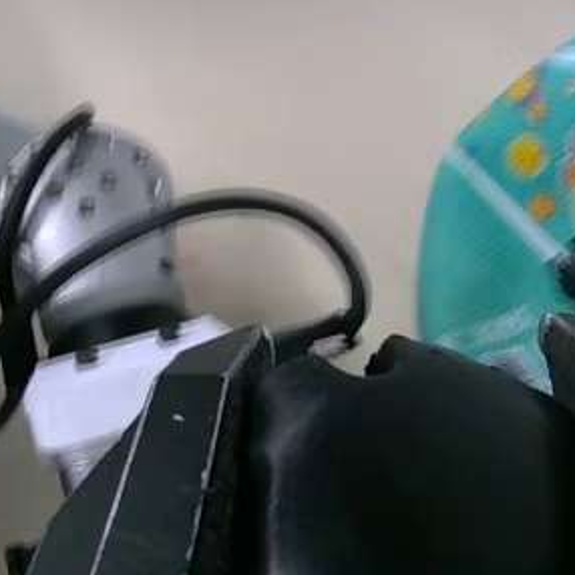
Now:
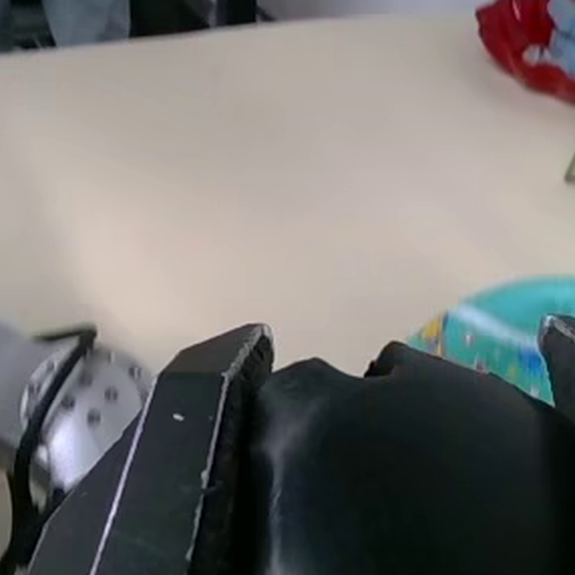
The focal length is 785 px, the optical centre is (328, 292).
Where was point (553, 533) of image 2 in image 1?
on the gripper
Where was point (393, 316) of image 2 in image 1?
[453, 143]
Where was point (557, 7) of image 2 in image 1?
out of view
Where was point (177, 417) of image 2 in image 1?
on the gripper
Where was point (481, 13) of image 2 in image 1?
out of view
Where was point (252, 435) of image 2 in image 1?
on the gripper
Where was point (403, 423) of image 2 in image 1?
on the gripper
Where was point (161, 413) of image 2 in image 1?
on the gripper
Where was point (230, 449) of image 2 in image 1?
on the gripper
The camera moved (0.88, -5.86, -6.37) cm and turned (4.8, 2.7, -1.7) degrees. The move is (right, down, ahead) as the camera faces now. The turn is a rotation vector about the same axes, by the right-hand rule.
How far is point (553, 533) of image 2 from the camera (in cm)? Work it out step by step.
In image 1: it moves with the camera, so can't triangulate
Depth ≈ 7.1 cm
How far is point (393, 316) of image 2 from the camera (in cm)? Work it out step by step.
In image 1: (453, 143)
Lens distortion: small
Corrected for the turn = (453, 143) rotated by (-4.8, -2.7, 1.7) degrees = (417, 214)
Parallax in y = 214 - 316 = -102 px
Pixels from centre = 214 - 292 = -78 px
Depth = (focal length × move down - pixels from centre × move ahead) / parallax = (785 × (-5.86) - (-78) × (-6.37)) / (-102) = (-4600.1 - 496.86) / (-102) = -5096.96 / (-102) = 50.0 cm
